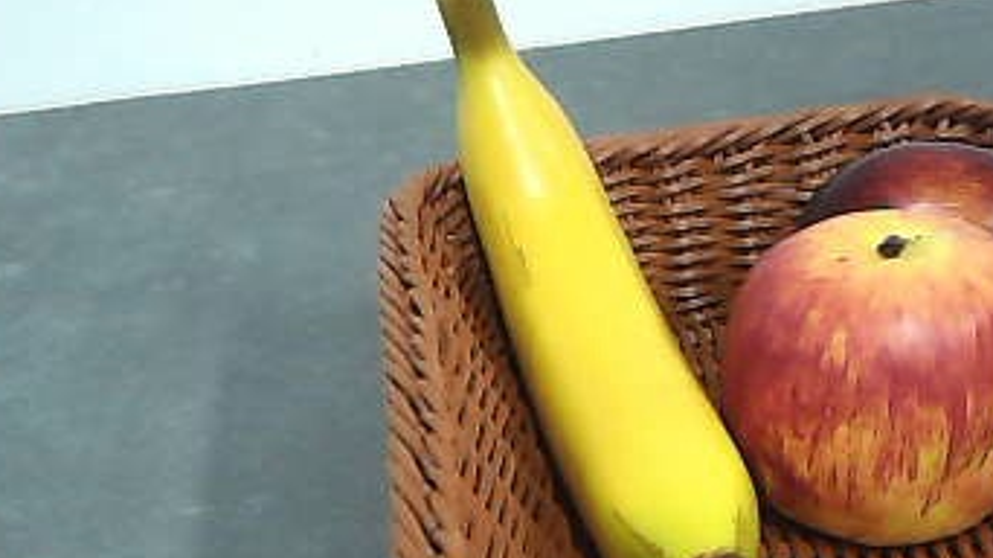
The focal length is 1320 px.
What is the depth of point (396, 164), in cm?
58.9
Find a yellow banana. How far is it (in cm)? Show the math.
Position in the image: (596, 324)
Endpoints: (508, 334), (641, 268)
Span in the image = √((641 − 508)² + (334 − 268)²) = 148 px
Real span ≈ 3.8 cm
Depth = focal length × real span / span in the image = 1320 × 3.8 / 148 = 33.9 cm
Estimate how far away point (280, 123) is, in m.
0.657
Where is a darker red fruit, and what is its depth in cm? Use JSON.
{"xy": [945, 184], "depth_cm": 32.8}
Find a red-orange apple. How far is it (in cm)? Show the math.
Position in the image: (887, 373)
Endpoints: (882, 210), (882, 544)
Span in the image = 544 − 210 = 334 px
Real span ≈ 7.6 cm
Depth = focal length × real span / span in the image = 1320 × 7.6 / 334 = 30.0 cm
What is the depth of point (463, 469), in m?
0.272
